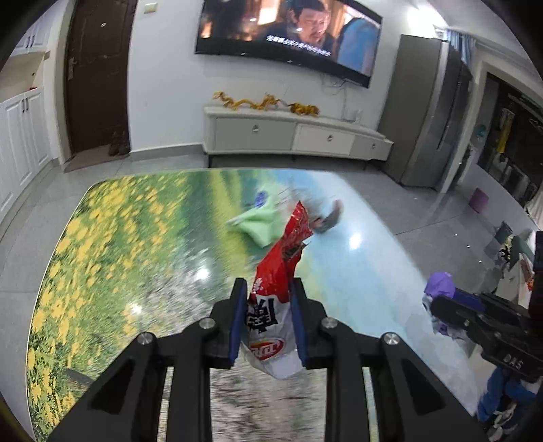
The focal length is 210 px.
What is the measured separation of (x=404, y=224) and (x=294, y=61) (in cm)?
146.3

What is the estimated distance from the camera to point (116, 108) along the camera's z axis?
4.527 ft

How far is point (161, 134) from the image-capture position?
133.6 cm

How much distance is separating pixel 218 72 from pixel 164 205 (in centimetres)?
139.1

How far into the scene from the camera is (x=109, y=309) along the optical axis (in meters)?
0.166

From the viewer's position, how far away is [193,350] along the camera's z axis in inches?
2.51

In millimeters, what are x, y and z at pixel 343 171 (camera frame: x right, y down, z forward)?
(680, -527, 1768)

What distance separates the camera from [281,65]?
1.241 m

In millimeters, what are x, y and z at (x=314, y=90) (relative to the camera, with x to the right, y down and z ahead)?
(387, -1177, 1469)

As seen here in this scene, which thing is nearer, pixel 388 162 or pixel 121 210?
pixel 121 210

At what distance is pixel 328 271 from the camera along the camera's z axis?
258mm

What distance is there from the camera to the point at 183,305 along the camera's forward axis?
0.194 metres

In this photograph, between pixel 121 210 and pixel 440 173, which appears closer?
pixel 121 210

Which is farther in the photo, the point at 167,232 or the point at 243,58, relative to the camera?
the point at 243,58

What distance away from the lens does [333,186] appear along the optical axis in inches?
17.12

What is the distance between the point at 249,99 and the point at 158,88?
2.322 feet

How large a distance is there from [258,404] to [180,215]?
0.874ft

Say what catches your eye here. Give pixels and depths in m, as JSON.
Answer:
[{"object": "red snack wrapper", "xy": [285, 258], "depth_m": 0.115}, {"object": "desk", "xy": [102, 238], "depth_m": 0.233}]
